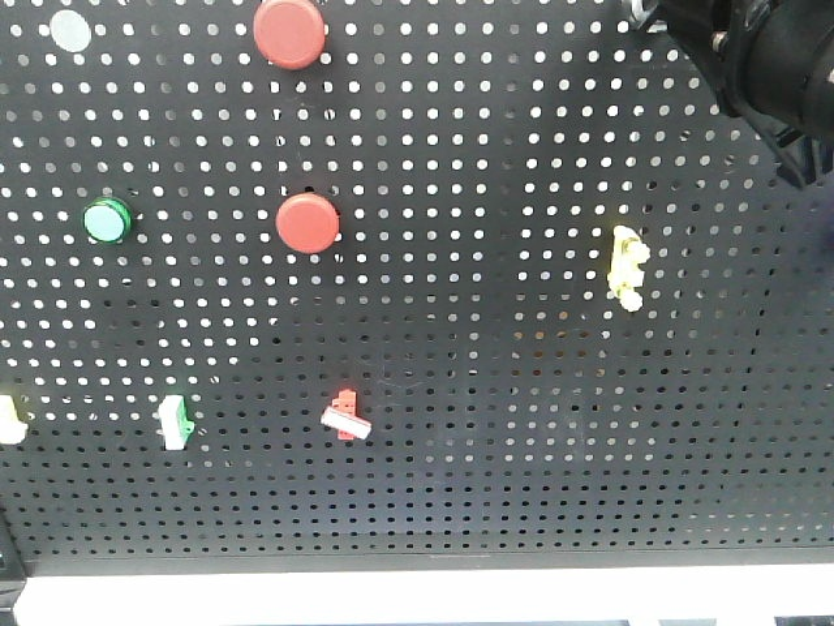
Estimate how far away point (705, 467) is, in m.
0.516
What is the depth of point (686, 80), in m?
0.390
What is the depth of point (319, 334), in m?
0.457
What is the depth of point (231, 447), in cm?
49.9
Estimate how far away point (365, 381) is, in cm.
47.7
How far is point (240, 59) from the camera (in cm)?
37.7
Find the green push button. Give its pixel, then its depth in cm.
(108, 221), 40.5 cm
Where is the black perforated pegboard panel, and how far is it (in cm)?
(287, 286), 43.9 cm
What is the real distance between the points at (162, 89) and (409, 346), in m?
0.231
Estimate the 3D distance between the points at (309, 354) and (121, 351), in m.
0.135
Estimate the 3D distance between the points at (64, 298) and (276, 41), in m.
0.232
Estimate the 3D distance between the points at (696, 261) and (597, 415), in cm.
13.6
